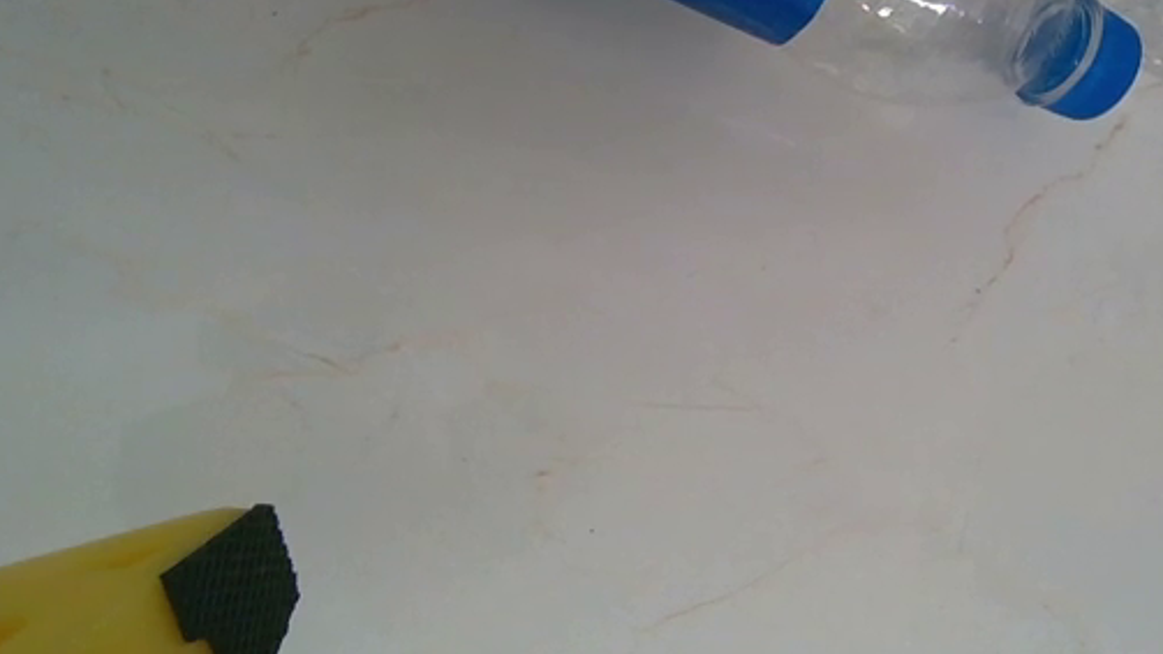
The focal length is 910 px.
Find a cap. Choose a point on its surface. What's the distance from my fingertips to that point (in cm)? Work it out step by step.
Where the fingertips would meet: at (730, 551), depth: about 9.4 cm
Cap: at (1080, 58), depth: about 22.8 cm
Forward = object depth - fingertip depth = 22.8 - 9.4 = 13.4 cm
Right of the fingertips: about 9.0 cm
Down from the fingertips: about -7.4 cm
Distance = sqrt(forward^2 + right^2 + down^2) = sqrt(13.4^2 + 9.0^2 + (-7.4)^2) = 17.8 cm
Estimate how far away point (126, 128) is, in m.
0.175
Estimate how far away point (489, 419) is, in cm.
19.7
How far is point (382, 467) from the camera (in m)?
0.187
